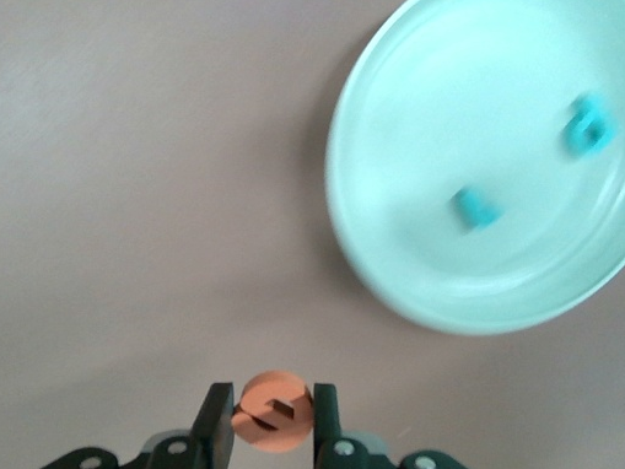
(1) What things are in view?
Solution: Plate, two blue pieces, orange piece, gripper
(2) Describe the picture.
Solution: A black gripper holds an orange piece shaped like a digit or letter above a greyish surface, near a pale turquoise plate with two small blue pieces on it.
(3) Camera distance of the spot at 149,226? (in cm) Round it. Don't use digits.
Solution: Twenty-seven centimetres.
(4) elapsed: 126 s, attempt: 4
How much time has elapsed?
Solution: 126 s
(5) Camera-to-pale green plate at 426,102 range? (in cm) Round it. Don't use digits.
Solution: Twenty-six centimetres.
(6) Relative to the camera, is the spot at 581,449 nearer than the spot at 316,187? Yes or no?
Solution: No.
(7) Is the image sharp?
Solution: No, it's somewhat blurry
